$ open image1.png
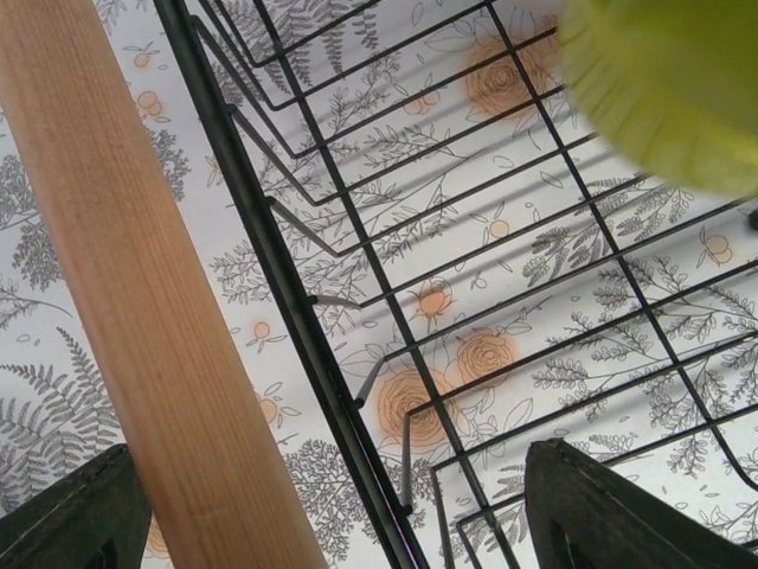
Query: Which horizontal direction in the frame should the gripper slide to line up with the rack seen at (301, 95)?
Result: Left
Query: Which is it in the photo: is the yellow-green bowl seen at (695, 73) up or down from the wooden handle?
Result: Up
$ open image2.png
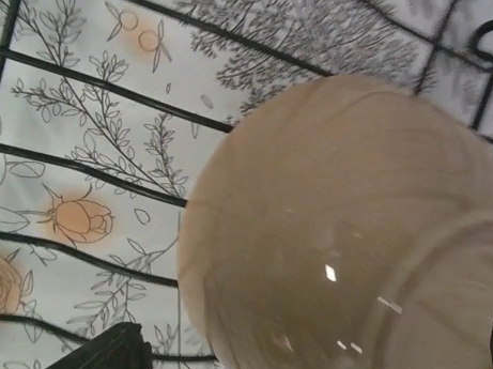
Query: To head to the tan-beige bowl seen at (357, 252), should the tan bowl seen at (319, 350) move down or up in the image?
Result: Up
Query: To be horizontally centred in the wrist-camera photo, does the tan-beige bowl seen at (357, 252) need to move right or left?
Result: Left
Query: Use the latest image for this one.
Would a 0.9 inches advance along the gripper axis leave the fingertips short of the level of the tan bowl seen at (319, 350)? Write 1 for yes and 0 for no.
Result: 0
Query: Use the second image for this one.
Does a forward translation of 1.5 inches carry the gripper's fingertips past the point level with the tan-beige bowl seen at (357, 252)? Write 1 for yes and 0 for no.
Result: 1
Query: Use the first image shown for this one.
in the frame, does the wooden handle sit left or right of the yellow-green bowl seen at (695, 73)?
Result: Left
